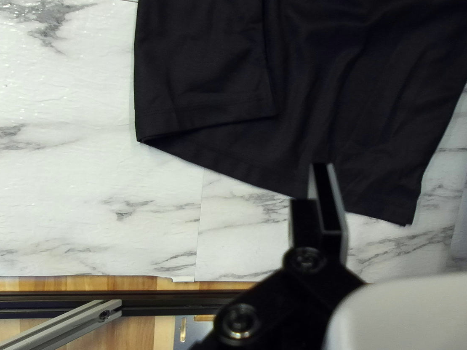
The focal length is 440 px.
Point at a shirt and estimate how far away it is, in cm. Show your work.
Location: (348, 53)
Endpoints: (134, 84), (465, 84)
Size in pixels = 465 - 134 = 331 px
Actual size: about 34.8 cm
Depth = focal length * actual size / size in pixels = 440 * 34.8 / 331 = 46.3 cm
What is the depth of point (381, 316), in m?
0.073
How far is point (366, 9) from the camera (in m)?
0.445
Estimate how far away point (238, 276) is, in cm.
49.2
